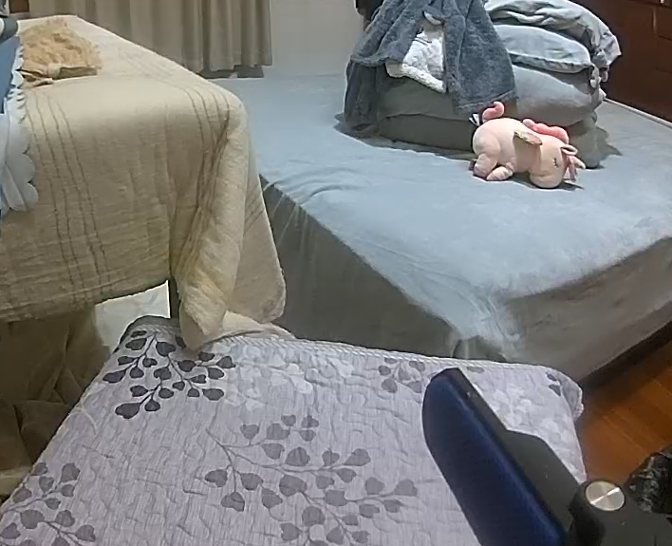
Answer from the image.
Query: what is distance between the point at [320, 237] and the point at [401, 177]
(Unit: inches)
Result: approximately 12.7 inches
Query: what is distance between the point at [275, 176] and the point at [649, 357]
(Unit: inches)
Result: approximately 49.8 inches
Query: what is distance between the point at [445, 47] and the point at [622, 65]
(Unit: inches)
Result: approximately 55.9 inches
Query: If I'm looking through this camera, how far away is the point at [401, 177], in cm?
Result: approximately 145.6 centimetres
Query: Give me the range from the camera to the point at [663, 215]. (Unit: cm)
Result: approximately 138.7 centimetres
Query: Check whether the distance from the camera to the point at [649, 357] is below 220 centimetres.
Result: yep
